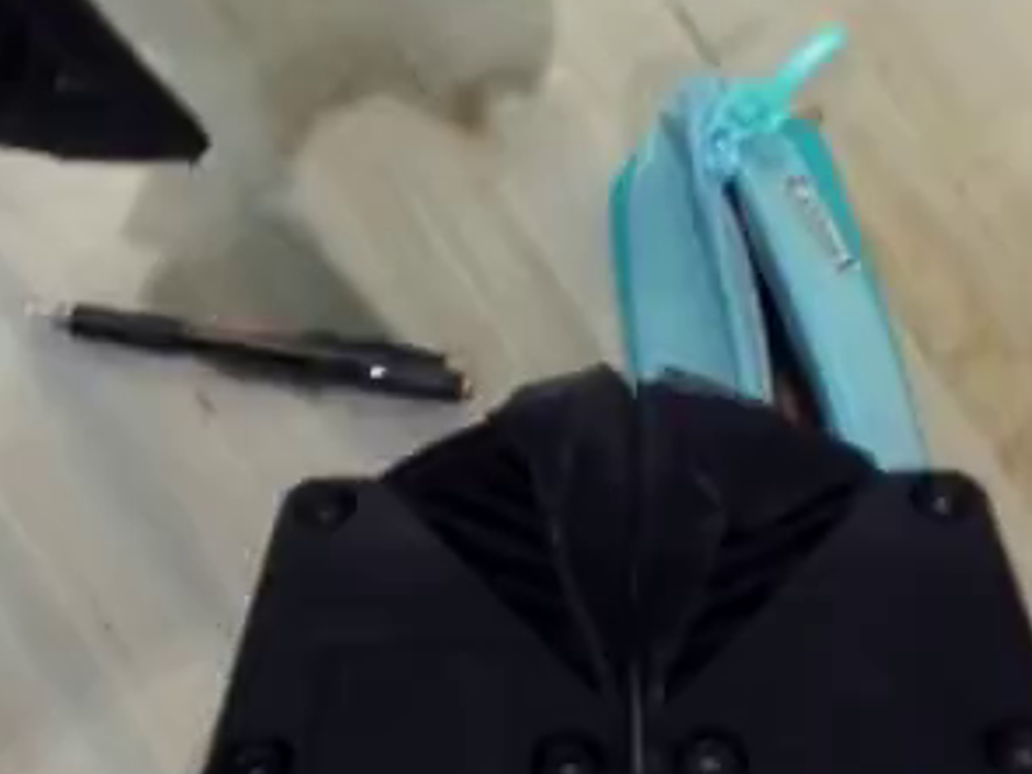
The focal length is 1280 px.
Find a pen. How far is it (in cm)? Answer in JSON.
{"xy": [404, 369], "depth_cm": 41.8}
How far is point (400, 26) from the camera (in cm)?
44.5
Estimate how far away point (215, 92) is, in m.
0.436
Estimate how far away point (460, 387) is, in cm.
42.0
